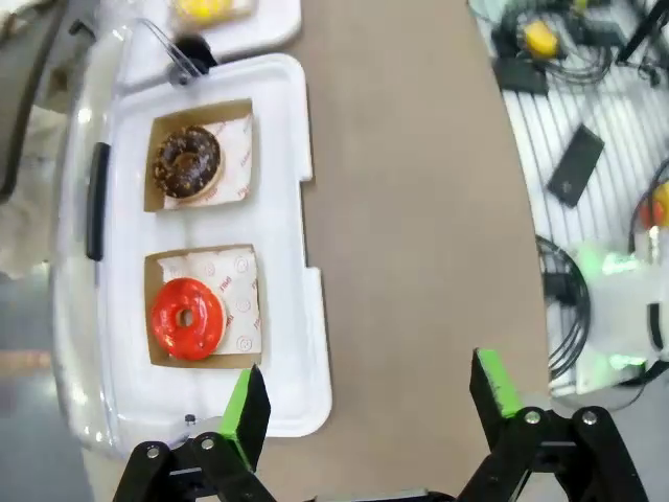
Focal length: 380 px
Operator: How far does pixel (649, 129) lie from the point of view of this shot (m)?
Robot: 0.509 metres
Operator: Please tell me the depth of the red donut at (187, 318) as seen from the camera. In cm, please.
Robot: 40.2 centimetres
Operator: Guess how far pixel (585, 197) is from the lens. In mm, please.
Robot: 514 millimetres
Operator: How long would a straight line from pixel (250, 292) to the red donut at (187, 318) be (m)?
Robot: 0.078 metres
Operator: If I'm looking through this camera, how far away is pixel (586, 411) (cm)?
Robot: 8.4 centimetres
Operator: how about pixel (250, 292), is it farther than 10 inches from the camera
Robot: yep
